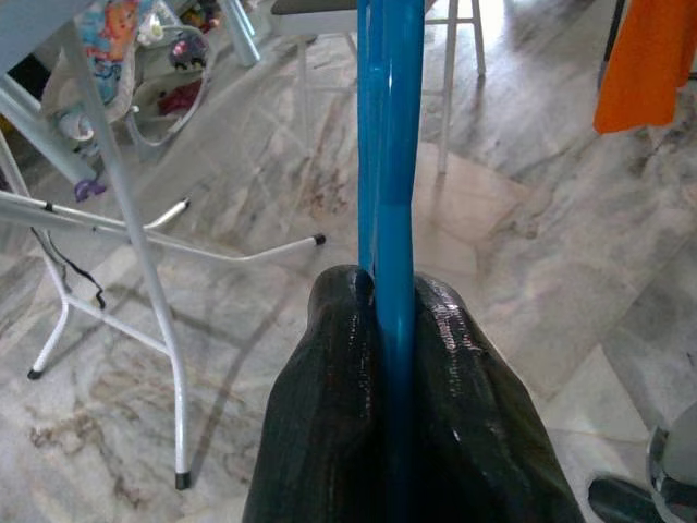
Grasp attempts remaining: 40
Depth estimate for the point at x=590, y=146, please.
=> About 41.8 in from the camera.
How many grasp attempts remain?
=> There are 40 grasp attempts remaining.
Farther one, the point at x=566, y=208 or the blue bars at x=391, y=142?
=> I think the point at x=566, y=208.
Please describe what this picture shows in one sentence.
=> The picture shows two dark gripper fingers around a long blue object, above a marble-patterned floor with metal furniture legs and assorted items nearby.
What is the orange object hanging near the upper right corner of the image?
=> It is a piece of orange cloth that resembles a towel.
Pick the farther one: the point at x=609, y=385 or the point at x=468, y=376.
=> The point at x=609, y=385, I'd say.
Distance of the point at x=198, y=445 from the lens?
=> Depth: 34.5 in.
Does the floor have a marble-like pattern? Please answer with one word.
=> Yes
